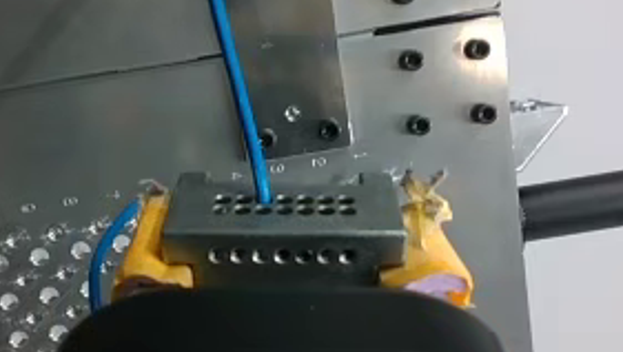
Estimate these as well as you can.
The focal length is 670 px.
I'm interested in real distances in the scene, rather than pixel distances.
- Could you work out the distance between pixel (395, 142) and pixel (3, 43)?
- 7.9in.
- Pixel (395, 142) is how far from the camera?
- 13.4in.
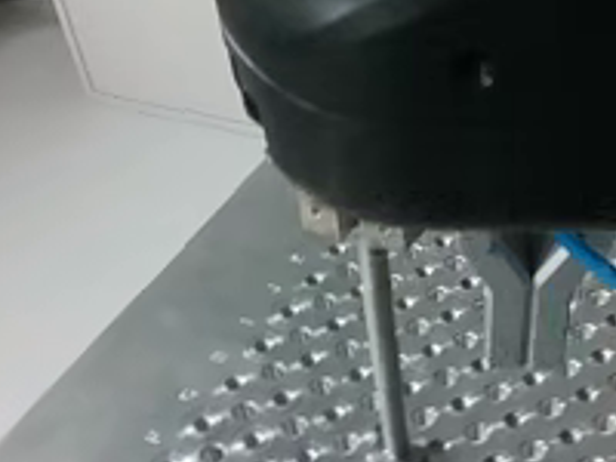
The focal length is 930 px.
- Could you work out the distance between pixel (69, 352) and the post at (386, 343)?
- 46.5in.
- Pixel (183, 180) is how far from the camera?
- 65.1in.
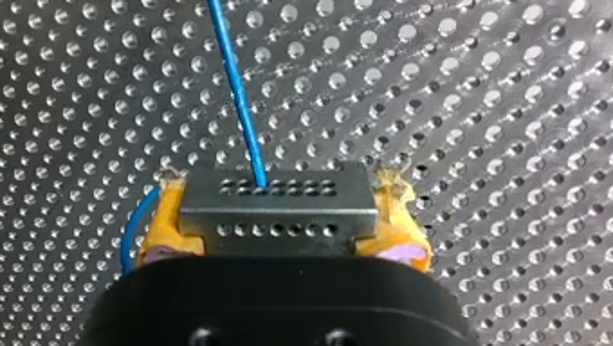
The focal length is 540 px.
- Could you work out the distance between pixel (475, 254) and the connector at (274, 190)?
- 9.3in.
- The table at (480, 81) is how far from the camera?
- 11.5in.
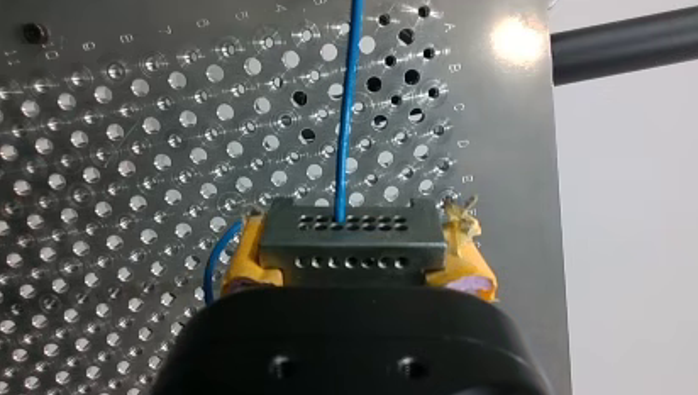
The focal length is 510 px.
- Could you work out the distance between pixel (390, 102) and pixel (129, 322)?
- 8.6in.
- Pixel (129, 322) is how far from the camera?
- 13.0in.
